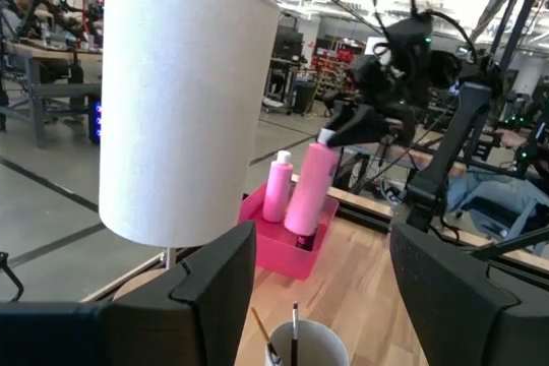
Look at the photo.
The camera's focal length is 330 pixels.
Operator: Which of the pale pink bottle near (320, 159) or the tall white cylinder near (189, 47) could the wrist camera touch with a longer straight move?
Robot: the pale pink bottle
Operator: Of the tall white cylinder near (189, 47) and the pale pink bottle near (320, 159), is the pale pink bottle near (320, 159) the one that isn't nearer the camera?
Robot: yes
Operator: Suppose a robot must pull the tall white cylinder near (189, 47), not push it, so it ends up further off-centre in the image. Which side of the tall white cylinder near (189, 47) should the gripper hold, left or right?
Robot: left
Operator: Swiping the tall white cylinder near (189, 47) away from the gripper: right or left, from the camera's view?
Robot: left
